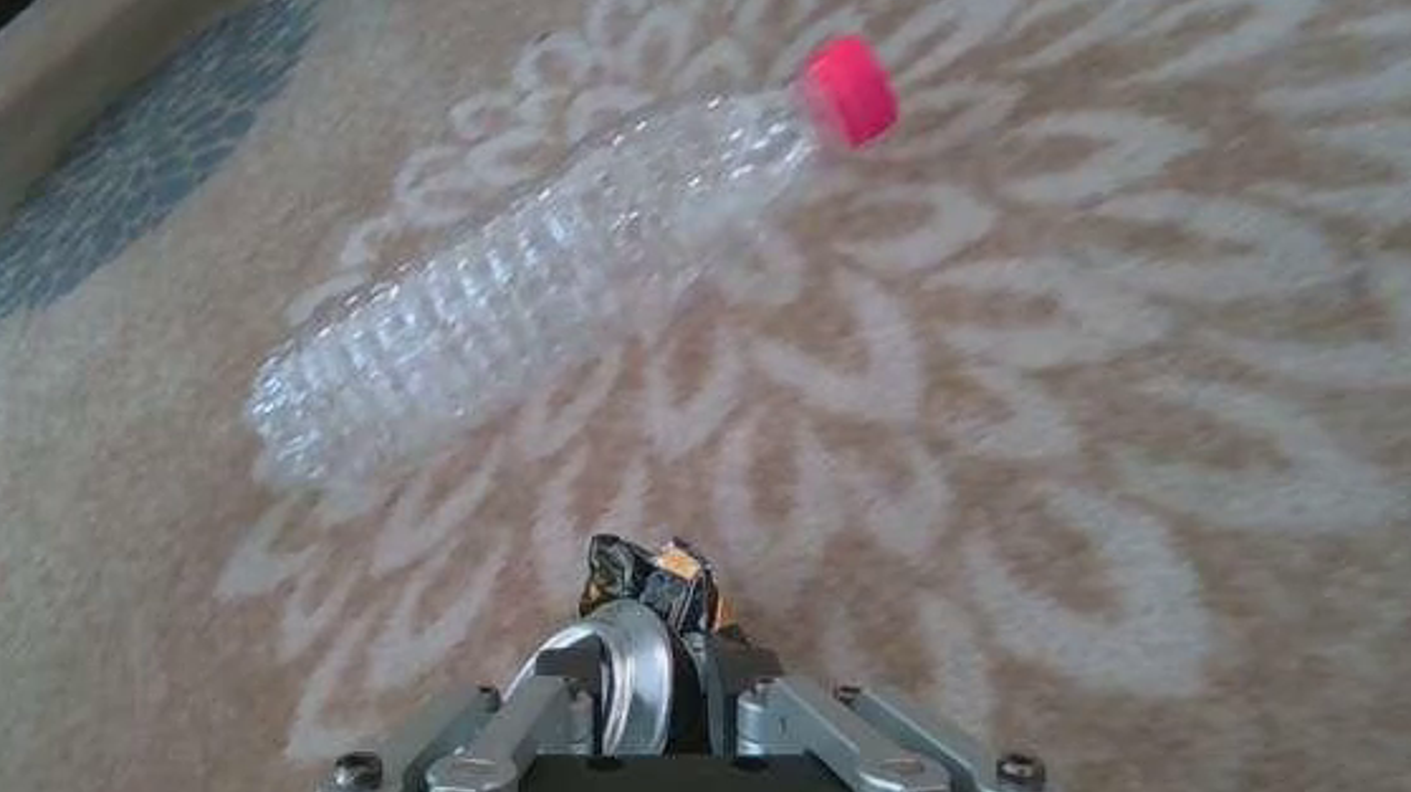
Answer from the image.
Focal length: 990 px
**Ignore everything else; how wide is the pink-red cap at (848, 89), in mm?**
24 mm

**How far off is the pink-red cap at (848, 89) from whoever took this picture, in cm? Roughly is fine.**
30 cm

